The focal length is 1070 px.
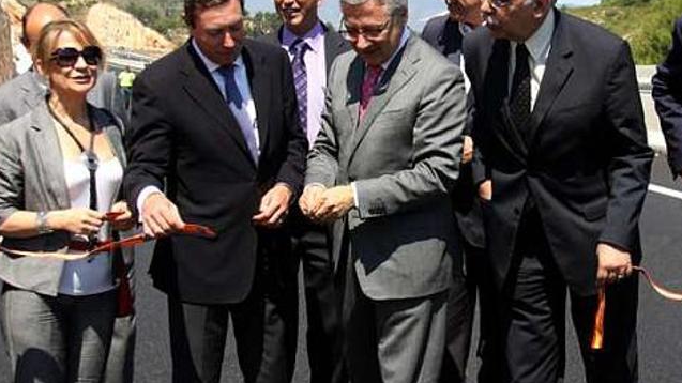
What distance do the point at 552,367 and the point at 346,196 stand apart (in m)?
1.20

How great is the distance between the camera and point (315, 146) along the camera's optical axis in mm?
4359

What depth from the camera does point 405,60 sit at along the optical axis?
4030 mm

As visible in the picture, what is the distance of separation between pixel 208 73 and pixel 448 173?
103cm

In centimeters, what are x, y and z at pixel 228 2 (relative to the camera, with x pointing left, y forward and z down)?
(42, 405, -71)

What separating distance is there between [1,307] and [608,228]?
233 centimetres

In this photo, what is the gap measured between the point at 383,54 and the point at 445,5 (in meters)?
1.49

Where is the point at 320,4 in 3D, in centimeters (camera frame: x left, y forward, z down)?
(10, 528, -92)

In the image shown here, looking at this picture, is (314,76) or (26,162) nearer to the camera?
(26,162)

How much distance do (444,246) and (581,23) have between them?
105cm

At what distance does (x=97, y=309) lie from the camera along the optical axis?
410 centimetres

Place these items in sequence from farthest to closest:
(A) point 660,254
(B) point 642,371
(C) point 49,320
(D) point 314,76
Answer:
1. (A) point 660,254
2. (B) point 642,371
3. (D) point 314,76
4. (C) point 49,320

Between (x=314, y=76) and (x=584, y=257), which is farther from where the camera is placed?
(x=314, y=76)

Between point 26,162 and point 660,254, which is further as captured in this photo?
point 660,254

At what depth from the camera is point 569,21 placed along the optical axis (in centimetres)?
423

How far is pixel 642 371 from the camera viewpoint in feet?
19.9

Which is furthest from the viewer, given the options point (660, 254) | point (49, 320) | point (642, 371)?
point (660, 254)

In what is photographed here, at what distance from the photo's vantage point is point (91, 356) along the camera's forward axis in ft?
13.5

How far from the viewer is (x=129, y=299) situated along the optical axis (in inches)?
167

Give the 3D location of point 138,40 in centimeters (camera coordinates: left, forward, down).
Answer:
(1137, 6057, -851)

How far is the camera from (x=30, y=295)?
3.94 metres

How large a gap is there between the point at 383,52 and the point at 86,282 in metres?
1.40

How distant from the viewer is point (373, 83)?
4.11 m
